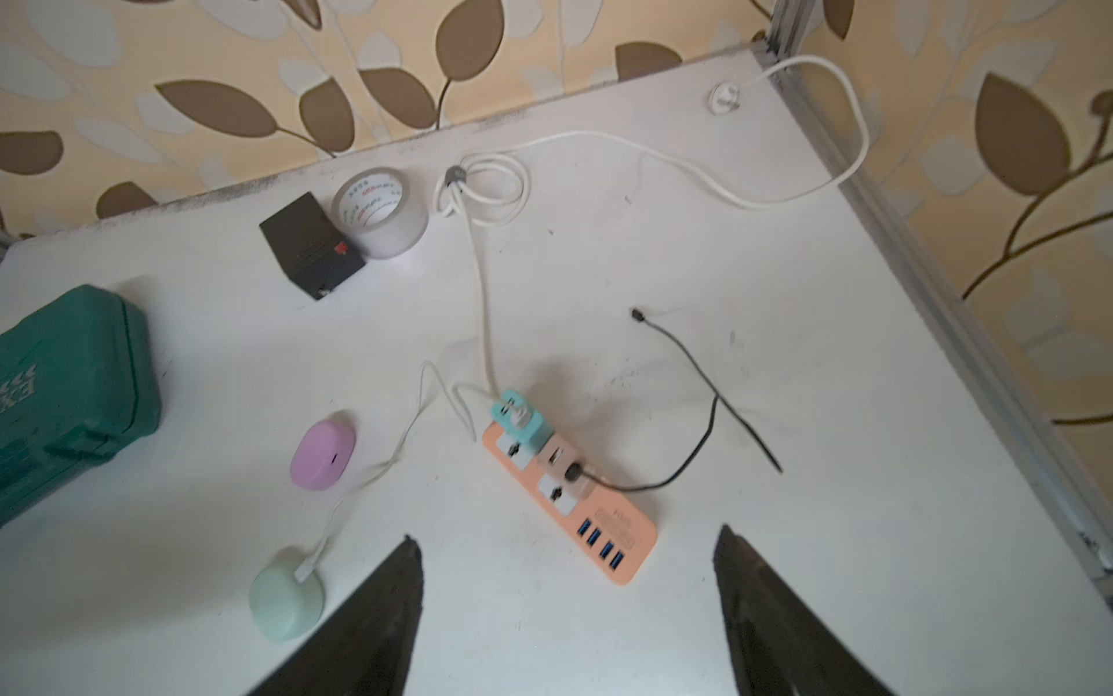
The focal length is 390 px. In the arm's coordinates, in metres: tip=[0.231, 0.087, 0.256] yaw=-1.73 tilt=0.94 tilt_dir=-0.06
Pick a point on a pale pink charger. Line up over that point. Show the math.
Pale pink charger: pixel (322, 455)
Where the gripper would land: (610, 558)
Gap right in the picture ≈ -0.271 m
Gap up in the picture ≈ 0.079 m
Picture right, in the arm's axes = (cos(yaw), sin(yaw)) = (cos(-1.73), sin(-1.73)) = (-0.159, -0.987)
Picture up, in the arm's axes = (-sin(yaw), cos(yaw)) = (0.987, -0.159)
Move = gap right × picture right + gap up × picture up = -0.271 × (-0.159, -0.987) + 0.079 × (0.987, -0.159) = (0.121, 0.255) m
Goal = tip + move = (0.231, 0.087) + (0.121, 0.255) = (0.352, 0.342) m
Length of the move = √(0.121² + 0.255²) = 0.282 m
Already lined up (within 0.02 m)? 0.282 ≥ 0.02, so no
